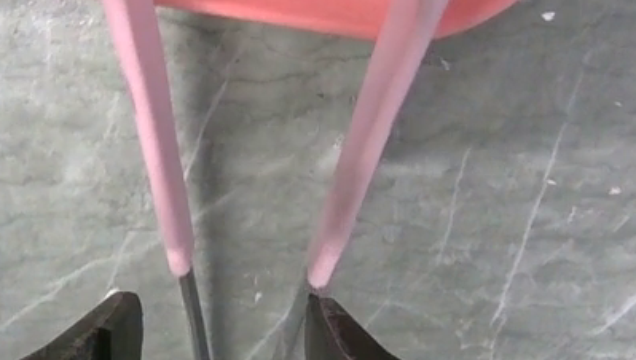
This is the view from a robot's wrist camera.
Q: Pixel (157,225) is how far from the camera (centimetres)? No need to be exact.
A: 19 centimetres.
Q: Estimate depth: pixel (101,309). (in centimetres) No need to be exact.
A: 13 centimetres.
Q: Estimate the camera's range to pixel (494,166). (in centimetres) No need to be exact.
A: 19 centimetres.
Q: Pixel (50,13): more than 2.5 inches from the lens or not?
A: Yep.
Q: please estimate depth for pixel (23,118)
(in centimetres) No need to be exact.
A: 17 centimetres.
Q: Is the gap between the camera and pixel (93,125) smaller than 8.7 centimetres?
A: Nope.
